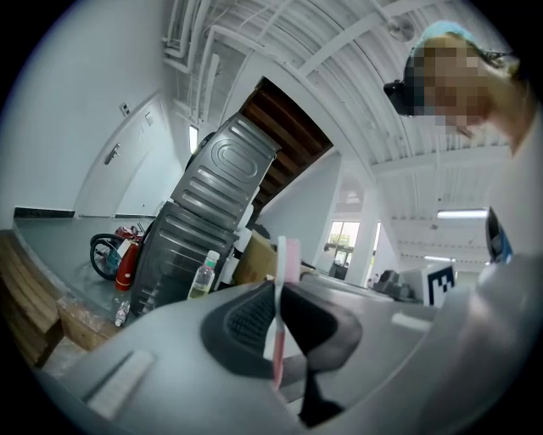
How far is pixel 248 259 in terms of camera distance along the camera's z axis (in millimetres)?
998

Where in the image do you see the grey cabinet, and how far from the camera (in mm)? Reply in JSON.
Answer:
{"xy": [204, 222], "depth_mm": 753}

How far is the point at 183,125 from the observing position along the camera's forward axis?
7.325 ft

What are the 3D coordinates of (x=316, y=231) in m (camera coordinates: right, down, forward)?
(0.468, 0.147, 1.364)

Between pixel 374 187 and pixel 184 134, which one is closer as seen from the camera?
pixel 374 187

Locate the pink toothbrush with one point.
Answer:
[290, 260]

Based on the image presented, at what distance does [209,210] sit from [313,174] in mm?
1650

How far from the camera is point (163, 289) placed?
0.601 m

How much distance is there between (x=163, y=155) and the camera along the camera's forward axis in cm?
227.0

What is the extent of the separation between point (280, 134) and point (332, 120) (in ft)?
2.276

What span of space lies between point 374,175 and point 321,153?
0.924m

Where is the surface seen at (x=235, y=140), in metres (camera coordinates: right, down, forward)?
(-0.287, -0.575, 0.844)

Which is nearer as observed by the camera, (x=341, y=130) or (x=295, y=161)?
(x=341, y=130)

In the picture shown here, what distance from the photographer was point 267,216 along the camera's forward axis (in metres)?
2.427

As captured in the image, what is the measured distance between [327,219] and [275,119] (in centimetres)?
148.2

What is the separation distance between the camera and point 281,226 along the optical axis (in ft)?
6.322

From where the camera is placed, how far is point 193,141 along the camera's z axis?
235.7cm

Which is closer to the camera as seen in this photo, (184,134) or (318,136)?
(318,136)

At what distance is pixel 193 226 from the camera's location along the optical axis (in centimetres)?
72.0
